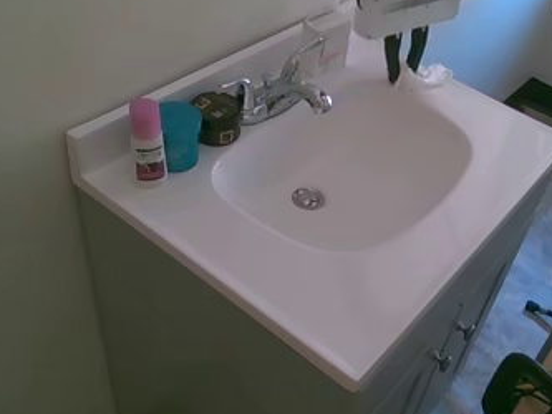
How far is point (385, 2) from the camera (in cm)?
100.2
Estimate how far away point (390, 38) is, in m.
1.053
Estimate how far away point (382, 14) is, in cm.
100.7
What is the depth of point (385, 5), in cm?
100.5
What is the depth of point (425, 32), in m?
1.088
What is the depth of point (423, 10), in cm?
105.1
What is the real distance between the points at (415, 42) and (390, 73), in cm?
6.6
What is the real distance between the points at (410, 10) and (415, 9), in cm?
1.0
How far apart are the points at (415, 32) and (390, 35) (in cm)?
6.1
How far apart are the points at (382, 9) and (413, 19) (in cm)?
6.9
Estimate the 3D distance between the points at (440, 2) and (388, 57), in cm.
12.0
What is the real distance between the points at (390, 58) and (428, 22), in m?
0.086
